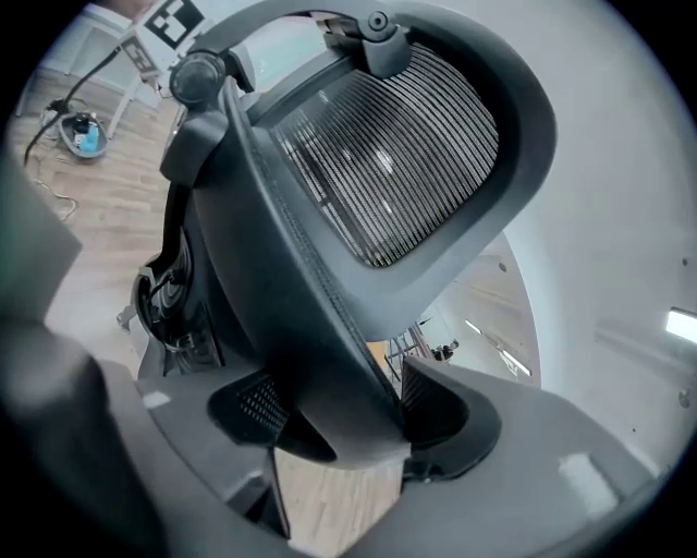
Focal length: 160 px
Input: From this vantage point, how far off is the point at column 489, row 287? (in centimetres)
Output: 351.6 centimetres
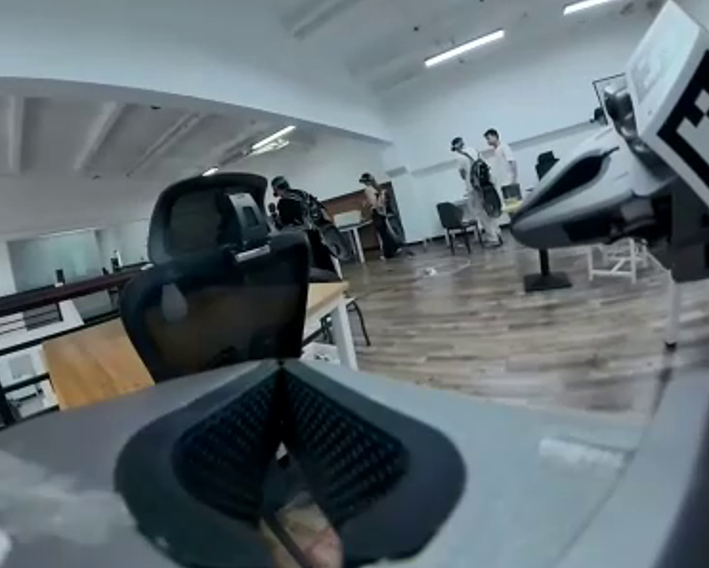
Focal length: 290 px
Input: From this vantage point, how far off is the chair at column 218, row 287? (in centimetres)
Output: 54.9 centimetres
